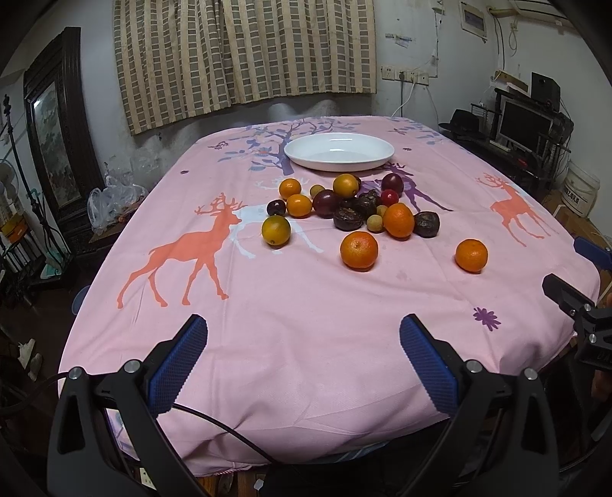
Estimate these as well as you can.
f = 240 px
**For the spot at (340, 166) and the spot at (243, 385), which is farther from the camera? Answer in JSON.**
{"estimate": "spot at (340, 166)"}

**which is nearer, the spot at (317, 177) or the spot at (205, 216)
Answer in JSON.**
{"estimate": "spot at (205, 216)"}

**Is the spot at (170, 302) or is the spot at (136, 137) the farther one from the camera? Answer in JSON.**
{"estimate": "spot at (136, 137)"}

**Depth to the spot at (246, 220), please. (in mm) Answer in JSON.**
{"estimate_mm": 353}

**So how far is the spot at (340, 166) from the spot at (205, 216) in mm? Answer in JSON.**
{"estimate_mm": 262}

